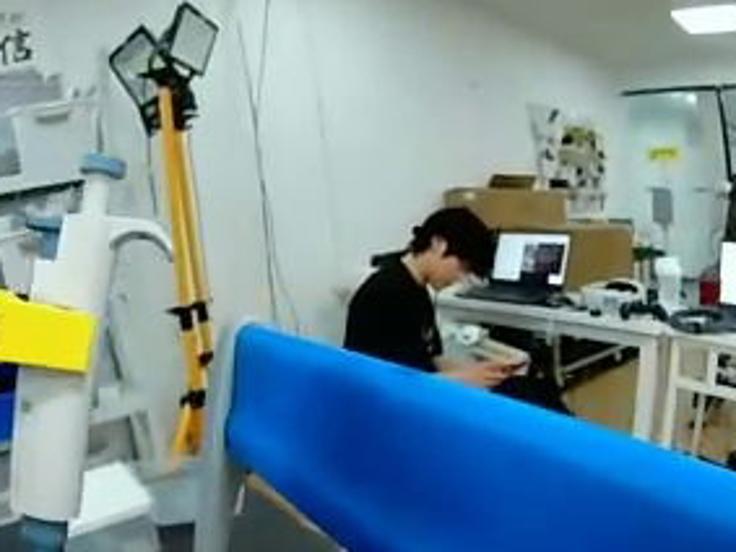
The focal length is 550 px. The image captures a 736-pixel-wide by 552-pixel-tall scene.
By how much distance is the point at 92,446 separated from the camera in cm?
205.1

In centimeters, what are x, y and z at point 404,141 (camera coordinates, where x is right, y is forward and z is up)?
(23.6, 327.1, 81.4)

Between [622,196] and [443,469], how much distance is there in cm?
571.9

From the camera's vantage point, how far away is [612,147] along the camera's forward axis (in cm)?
503.3

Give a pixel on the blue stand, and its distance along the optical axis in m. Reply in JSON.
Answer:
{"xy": [516, 490], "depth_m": 0.126}

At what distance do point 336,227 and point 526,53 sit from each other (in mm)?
2489

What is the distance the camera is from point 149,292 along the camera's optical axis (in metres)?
2.276

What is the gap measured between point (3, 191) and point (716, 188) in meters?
5.660

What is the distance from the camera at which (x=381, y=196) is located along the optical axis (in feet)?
10.329

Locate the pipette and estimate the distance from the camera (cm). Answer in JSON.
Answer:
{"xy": [53, 397], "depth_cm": 17.4}

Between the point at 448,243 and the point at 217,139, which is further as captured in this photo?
the point at 217,139

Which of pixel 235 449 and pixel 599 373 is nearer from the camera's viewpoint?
pixel 235 449

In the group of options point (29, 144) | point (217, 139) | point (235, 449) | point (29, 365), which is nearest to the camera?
point (29, 365)

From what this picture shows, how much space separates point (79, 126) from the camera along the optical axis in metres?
1.638

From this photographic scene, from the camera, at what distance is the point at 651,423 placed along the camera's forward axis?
1506 millimetres

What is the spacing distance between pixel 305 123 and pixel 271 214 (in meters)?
0.547

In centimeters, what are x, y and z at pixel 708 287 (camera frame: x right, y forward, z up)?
(343.3, 476.2, 7.7)

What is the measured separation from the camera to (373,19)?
10.280 ft

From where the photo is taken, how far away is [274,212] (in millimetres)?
2701
